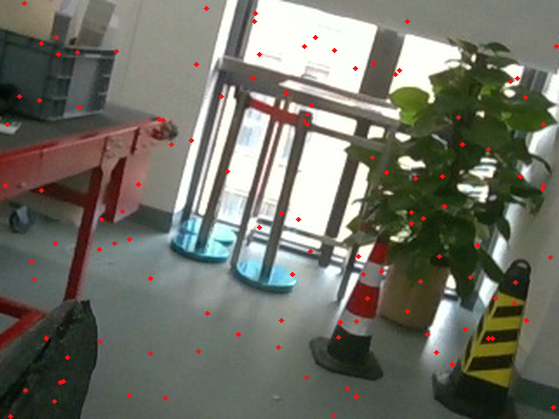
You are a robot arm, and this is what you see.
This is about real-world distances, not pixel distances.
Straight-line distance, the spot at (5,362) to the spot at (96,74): 2329 mm.
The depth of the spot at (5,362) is 88 mm.
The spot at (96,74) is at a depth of 2298 mm.
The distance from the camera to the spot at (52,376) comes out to 88 mm.
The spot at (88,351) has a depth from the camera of 118 mm.
